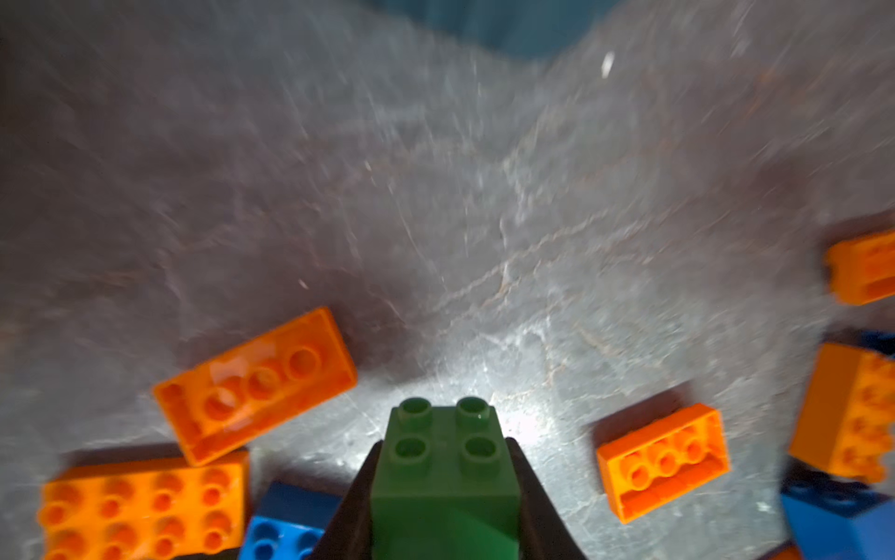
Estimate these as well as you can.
The object referred to as the orange lego @ (x=666, y=458) is roughly 2.6 in long.
Of the two, the orange brick @ (x=160, y=508) and the chunky green lego @ (x=445, y=485), the one nearest the camera is the chunky green lego.
Going straight from the orange brick @ (x=160, y=508) to the chunky green lego @ (x=445, y=485) covers 4.7 in.
The camera is separated from the orange lego @ (x=666, y=458) by 6.3 in.
